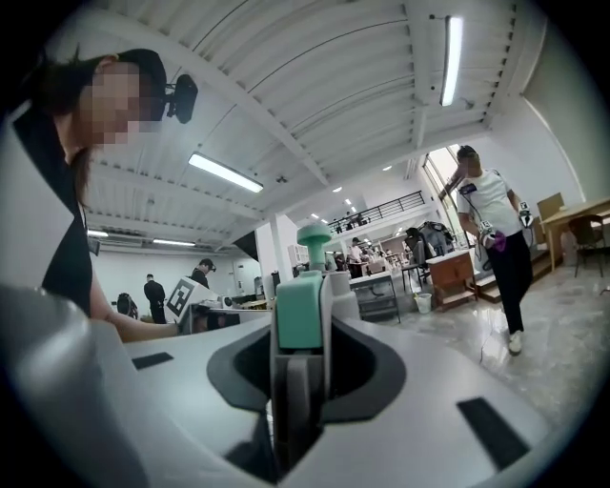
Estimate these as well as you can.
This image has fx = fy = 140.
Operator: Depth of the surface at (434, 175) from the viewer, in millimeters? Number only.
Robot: 4605
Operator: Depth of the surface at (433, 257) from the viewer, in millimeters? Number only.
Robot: 2134
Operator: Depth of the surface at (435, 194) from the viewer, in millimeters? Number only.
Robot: 4899
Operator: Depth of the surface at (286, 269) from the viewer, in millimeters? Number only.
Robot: 3190
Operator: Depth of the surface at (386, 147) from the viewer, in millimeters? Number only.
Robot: 2198
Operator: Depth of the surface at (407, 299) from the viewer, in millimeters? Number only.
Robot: 2028
